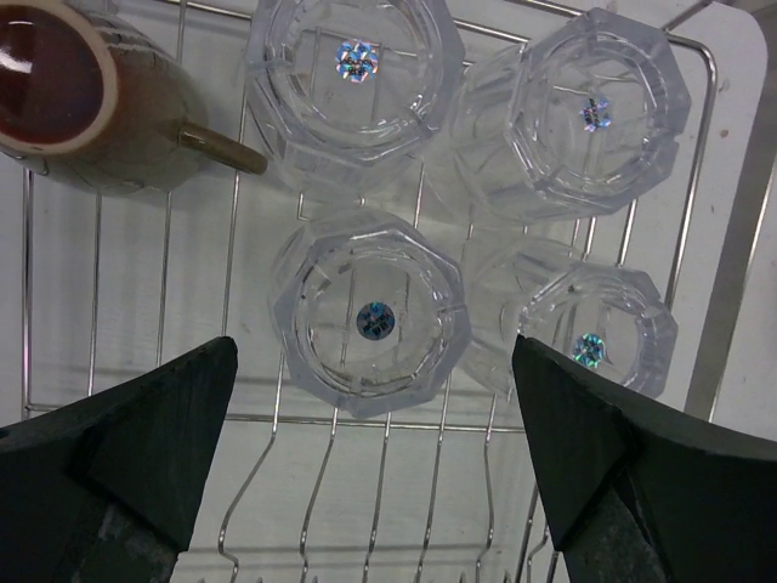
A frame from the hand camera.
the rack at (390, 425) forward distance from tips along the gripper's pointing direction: 52 mm
